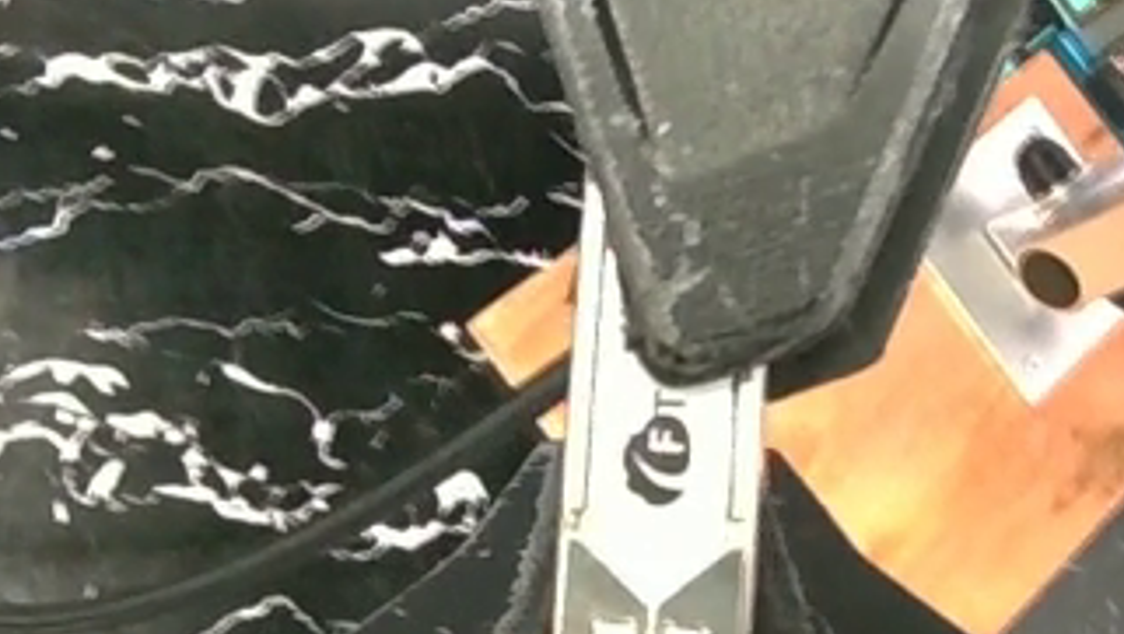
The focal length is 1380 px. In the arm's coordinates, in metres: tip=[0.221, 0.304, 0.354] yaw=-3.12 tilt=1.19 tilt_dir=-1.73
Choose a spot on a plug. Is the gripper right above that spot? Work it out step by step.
Plug: pixel (656, 492)
Where the gripper would land: (259, 625)
Offset right in the picture: about -0.012 m (as if seen from straight overhead; perspective puts the point's pixel right of the landing spot)
Offset up in the picture: about -0.007 m (as if seen from straight overhead; perspective puts the point's pixel above the landing spot)
Picture right, in the arm's axes = (cos(yaw), sin(yaw)) = (cos(-3.12), sin(-3.12)) = (-1.000, -0.022)
Picture up, in the arm's axes = (-sin(yaw), cos(yaw)) = (0.022, -1.000)
Move = offset right * picture right + offset up * picture up = -0.012 * (-1.000, -0.022) + (-0.007) * (0.022, -1.000) = (0.012, 0.007) m
New position = tip + move = (0.221, 0.304) + (0.012, 0.007) = (0.233, 0.311) m
Length of the move = sqrt(0.012^2 + 0.007^2) = 0.014 m
Lined up (within 0.02 m)? 0.014 < 0.02, so yes
